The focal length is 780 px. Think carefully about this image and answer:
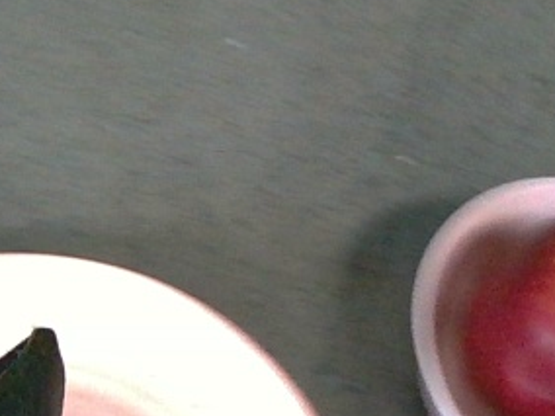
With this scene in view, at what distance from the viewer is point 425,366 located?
0.813ft

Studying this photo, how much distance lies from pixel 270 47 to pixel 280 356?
0.16 metres

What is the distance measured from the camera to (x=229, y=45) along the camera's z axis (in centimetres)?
37.5

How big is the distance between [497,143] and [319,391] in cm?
14.4

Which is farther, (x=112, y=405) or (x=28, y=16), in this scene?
(x=28, y=16)

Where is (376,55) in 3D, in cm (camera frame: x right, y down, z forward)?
(4.8, -7.4, 37.5)

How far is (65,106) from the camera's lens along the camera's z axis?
1.144 ft

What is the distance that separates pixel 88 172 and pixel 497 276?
0.17m

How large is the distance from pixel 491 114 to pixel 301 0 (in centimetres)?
11.2

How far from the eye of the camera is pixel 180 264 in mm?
306

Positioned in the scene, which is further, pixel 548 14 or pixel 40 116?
pixel 548 14

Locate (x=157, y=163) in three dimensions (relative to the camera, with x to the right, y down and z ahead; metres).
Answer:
(-0.051, -0.019, 0.334)

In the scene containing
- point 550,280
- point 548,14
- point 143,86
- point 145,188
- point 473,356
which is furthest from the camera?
point 548,14

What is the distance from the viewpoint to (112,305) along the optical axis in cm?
27.0

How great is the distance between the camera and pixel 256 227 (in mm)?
318

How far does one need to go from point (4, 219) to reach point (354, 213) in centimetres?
14.1

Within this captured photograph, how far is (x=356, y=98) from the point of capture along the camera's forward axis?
0.36 meters

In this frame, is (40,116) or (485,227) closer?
(485,227)

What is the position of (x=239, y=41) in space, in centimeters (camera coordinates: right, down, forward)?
(-1.8, -8.0, 37.7)

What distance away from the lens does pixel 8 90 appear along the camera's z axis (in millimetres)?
352

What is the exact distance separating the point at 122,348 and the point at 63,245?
5.8 centimetres

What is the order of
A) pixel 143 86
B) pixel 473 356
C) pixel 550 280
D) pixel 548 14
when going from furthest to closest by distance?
pixel 548 14
pixel 143 86
pixel 473 356
pixel 550 280

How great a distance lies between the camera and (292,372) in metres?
0.28
